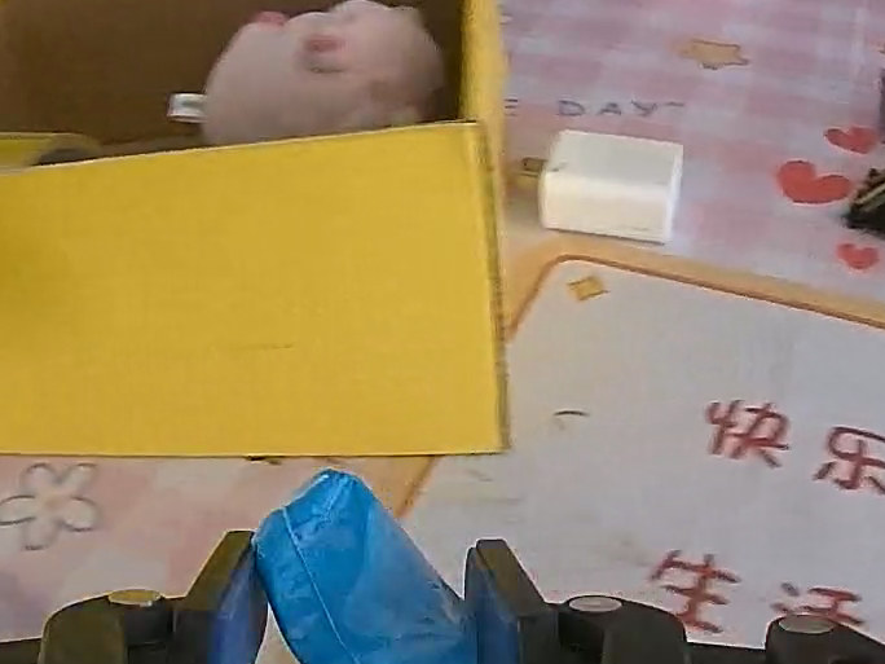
Question: If a robot told to pick up whichever of the white rectangular block seen at (611, 185) or the pink plush pig is on the left grabbed the wrong one, which did it grab?
[1] the white rectangular block [2] the pink plush pig
Answer: 1

Question: If a scanner read this picture from top to bottom, which of the pink plush pig or the white rectangular block seen at (611, 185) would get scanned last?
[1] the pink plush pig [2] the white rectangular block
Answer: 2

Question: If the robot grabbed the pink plush pig when it meant to grab the white rectangular block seen at (611, 185), did it err to the left or right?
[1] right [2] left
Answer: 2

Question: Would a computed width ratio of the open yellow cardboard box seen at (188, 276) over the white rectangular block seen at (611, 185) above one be a mistake?
[1] yes [2] no
Answer: 2

Question: If a camera held a short fixed distance away must tile images to capture a whole object, which of the open yellow cardboard box seen at (188, 276) or the white rectangular block seen at (611, 185) would need more tiles?
[1] the open yellow cardboard box [2] the white rectangular block
Answer: 1

